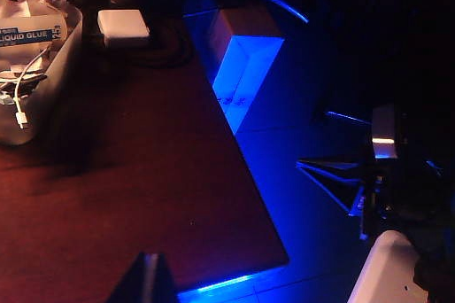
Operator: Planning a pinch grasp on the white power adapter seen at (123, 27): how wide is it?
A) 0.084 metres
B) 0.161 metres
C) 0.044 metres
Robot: A
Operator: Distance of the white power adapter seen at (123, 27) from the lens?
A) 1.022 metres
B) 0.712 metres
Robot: B
